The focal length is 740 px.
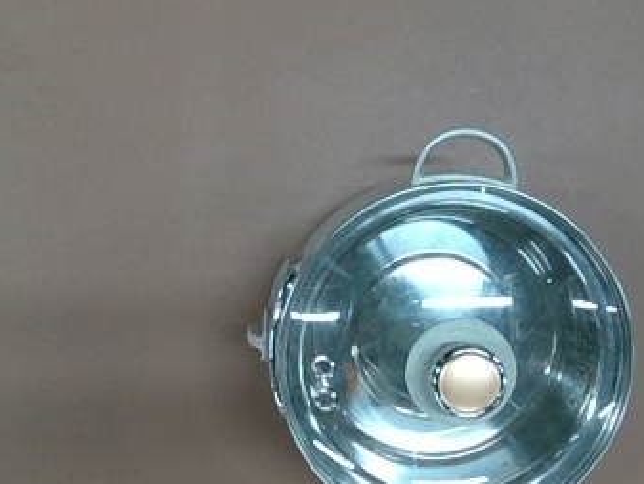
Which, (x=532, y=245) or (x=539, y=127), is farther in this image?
(x=539, y=127)

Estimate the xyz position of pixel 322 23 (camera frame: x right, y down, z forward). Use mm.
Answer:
(0, -180, 619)

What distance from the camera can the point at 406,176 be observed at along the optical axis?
62.6 cm

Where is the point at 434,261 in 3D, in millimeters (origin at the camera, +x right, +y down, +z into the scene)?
(93, 16, 608)

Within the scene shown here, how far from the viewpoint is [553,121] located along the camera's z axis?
62.3 centimetres

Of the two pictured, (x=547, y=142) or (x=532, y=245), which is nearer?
(x=532, y=245)

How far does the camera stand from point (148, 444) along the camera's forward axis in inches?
25.15

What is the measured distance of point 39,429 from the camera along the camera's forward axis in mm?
638

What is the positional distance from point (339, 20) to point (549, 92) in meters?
0.186

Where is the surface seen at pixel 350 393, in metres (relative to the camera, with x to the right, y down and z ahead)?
(0.021, 0.113, 0.548)

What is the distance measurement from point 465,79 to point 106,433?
0.431 meters

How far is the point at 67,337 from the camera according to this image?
634 mm

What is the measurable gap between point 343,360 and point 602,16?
35.9 centimetres

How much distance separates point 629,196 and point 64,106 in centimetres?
48.3

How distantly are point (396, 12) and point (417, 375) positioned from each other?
12.35 inches

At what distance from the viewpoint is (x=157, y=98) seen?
2.043ft

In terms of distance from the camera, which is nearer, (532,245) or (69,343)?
(532,245)

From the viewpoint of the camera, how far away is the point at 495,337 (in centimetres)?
46.3

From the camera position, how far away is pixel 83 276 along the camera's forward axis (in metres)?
0.631

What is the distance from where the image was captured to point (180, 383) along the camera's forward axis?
0.636 meters

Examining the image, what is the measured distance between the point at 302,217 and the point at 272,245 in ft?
0.116
